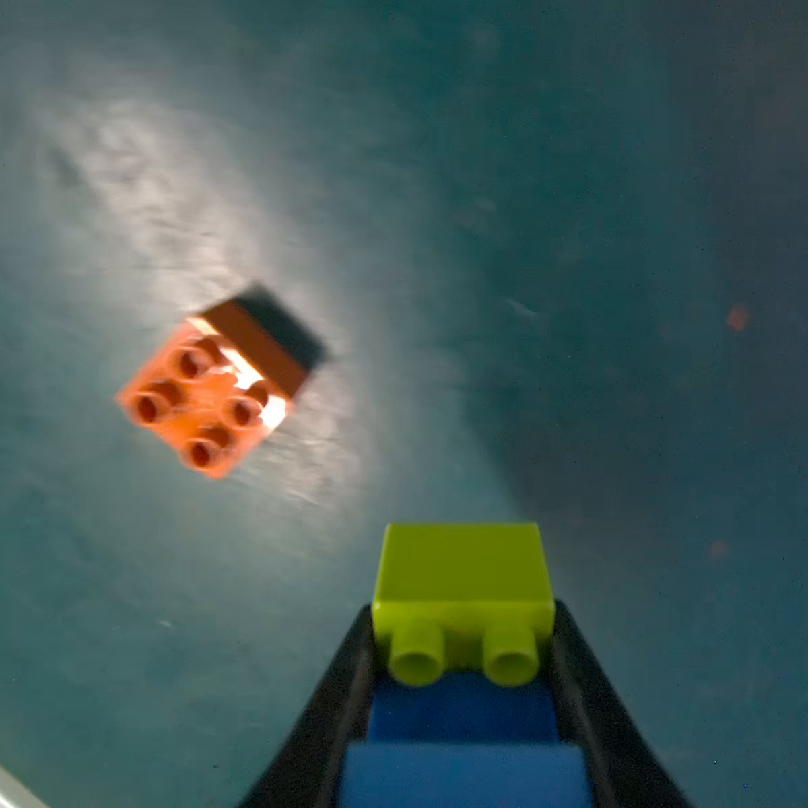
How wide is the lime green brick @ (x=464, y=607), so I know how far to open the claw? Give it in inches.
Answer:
1.3 in
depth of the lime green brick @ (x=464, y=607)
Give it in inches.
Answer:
3.1 in
